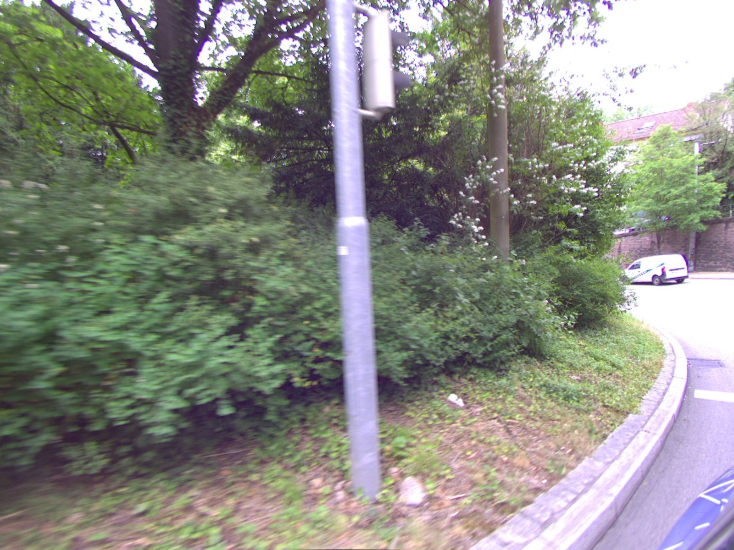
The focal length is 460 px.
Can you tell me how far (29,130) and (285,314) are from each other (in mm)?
2255

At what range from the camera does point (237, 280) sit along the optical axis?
321 cm

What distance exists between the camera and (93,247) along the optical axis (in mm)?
2770

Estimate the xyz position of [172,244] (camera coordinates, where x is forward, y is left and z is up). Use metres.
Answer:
(2.94, 1.28, 0.19)

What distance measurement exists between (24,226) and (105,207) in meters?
0.50

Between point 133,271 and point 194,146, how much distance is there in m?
1.35

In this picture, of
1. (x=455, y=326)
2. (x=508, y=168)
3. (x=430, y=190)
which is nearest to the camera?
(x=455, y=326)

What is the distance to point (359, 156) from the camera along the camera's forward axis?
277cm

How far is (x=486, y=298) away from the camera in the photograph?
5748 millimetres

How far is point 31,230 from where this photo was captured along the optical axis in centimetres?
292

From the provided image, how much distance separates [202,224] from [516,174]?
6795 mm

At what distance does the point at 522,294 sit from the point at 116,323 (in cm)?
528

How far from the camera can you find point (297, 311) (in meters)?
3.78

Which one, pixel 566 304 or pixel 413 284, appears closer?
pixel 413 284

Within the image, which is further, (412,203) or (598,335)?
(412,203)

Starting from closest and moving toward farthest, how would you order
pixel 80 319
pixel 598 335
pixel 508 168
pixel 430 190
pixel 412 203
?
pixel 80 319
pixel 508 168
pixel 598 335
pixel 412 203
pixel 430 190

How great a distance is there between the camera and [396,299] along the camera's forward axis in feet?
14.5

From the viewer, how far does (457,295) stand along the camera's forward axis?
4967 mm

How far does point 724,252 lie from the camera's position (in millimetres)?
33589

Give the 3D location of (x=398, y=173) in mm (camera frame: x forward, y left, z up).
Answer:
(11800, -811, 2519)

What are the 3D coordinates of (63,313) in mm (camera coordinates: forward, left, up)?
(2614, 1785, -220)

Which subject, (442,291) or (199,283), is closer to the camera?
(199,283)

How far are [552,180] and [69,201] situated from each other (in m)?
7.01
